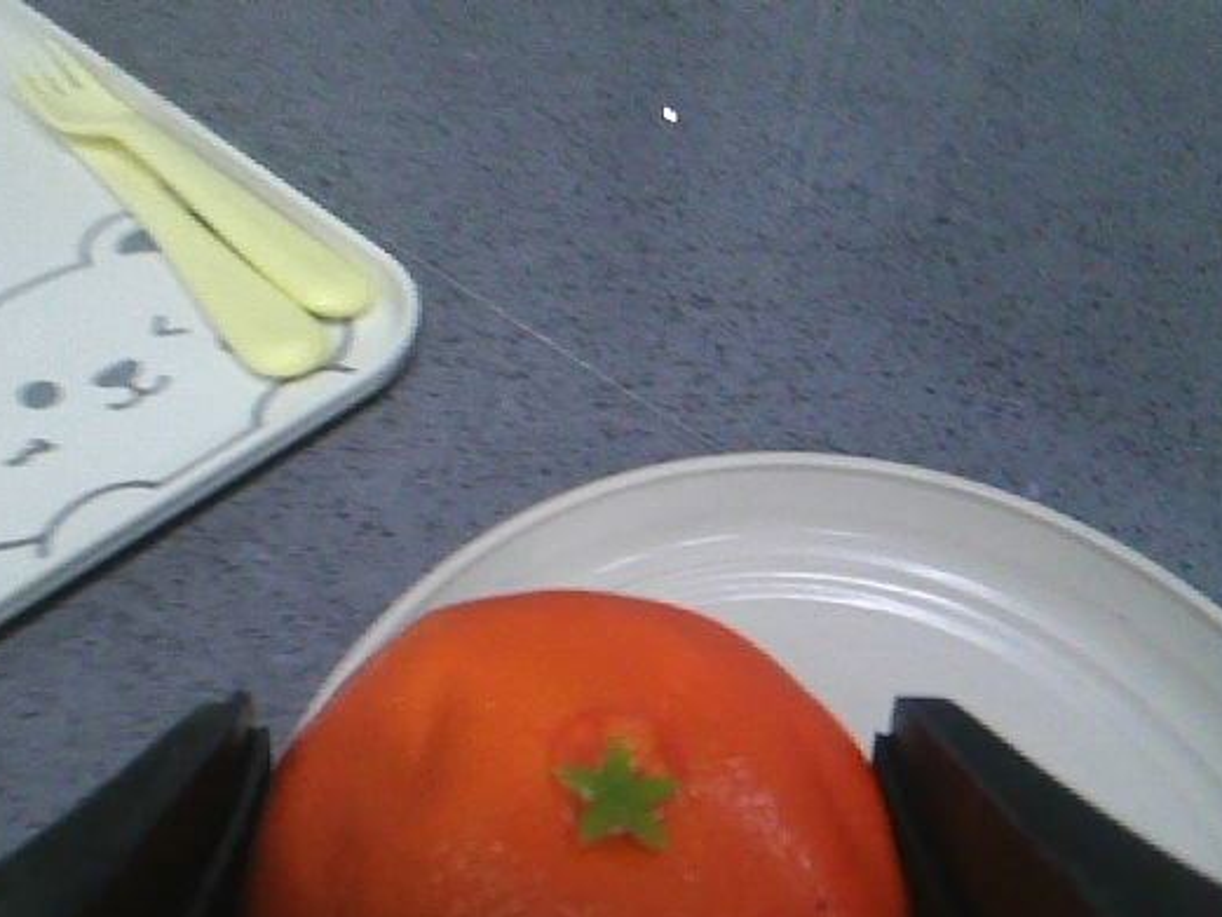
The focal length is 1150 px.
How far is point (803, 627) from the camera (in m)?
0.242
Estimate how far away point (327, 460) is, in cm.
27.5
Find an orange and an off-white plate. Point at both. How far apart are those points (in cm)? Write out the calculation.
Orange: pixel (578, 880), depth ≈ 8.3 cm
Off-white plate: pixel (890, 580), depth ≈ 24.4 cm
Offset in the image plane ≈ 6.8 cm
Depth offset = 24.4 - 8.3 = 16.1 cm
Straight-line distance = sqrt(offset in the image plane^2 + depth offset^2) = sqrt(6.8^2 + 16.1^2) = 17.5 cm
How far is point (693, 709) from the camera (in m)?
0.095
